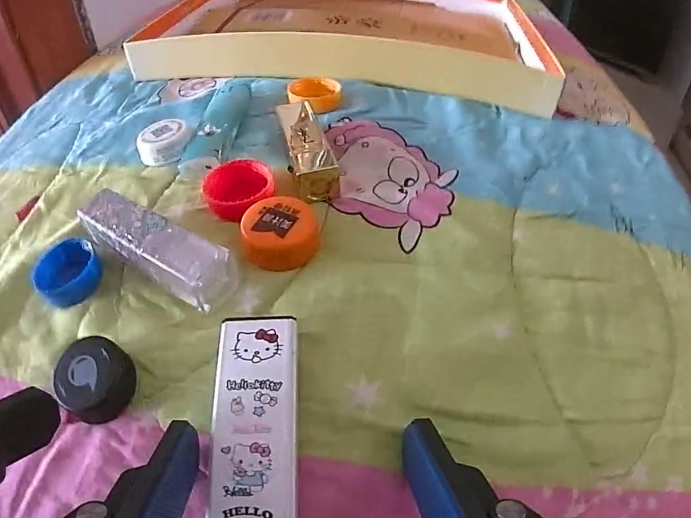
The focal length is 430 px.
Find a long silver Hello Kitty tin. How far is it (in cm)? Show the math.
Position in the image: (256, 443)
Edge pixels: (210, 442), (297, 442)
Apparent span = 297 - 210 = 87 px
Physical span ≈ 2.5 cm
Distance = focal length × physical span / apparent span = 430 × 2.5 / 87 = 12.4 cm
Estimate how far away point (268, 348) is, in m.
0.131
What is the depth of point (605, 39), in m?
1.413
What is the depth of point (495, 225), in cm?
16.9
